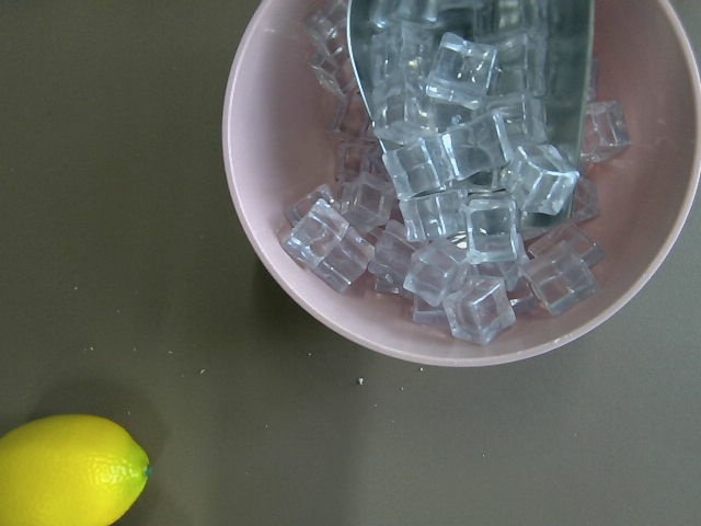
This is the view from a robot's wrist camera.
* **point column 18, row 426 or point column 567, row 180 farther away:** point column 18, row 426
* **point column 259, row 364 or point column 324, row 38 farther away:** point column 259, row 364
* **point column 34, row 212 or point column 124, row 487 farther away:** point column 34, row 212
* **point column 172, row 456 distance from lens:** 32.0 centimetres
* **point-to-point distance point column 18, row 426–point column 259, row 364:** 14.3 centimetres
